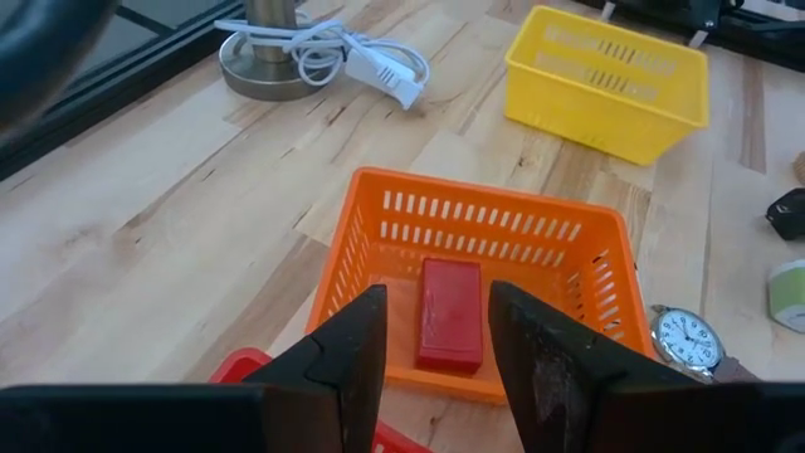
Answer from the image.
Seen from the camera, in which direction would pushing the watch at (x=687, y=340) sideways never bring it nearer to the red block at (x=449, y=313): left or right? right
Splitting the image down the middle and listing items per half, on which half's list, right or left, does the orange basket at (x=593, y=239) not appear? left
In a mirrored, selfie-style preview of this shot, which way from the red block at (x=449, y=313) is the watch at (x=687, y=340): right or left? left
